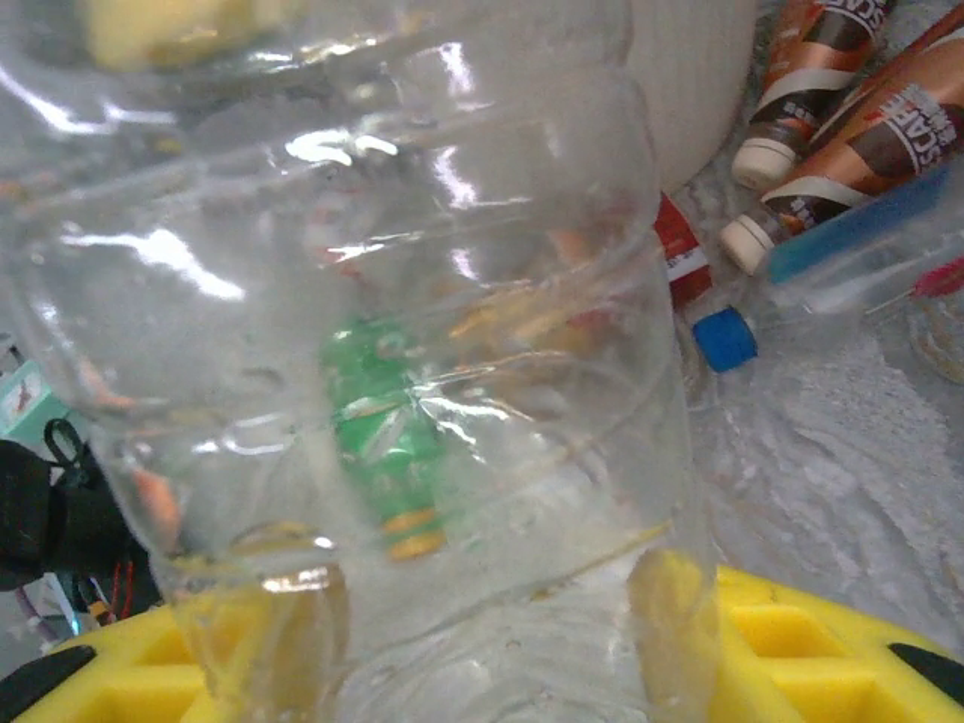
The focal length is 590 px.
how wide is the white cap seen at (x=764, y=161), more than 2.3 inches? no
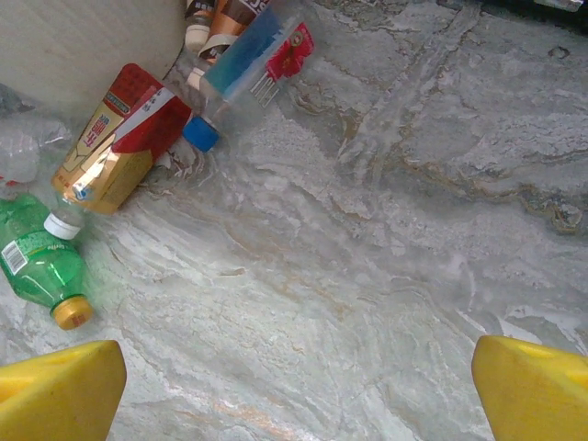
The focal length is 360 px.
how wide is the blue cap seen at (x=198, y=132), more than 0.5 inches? yes
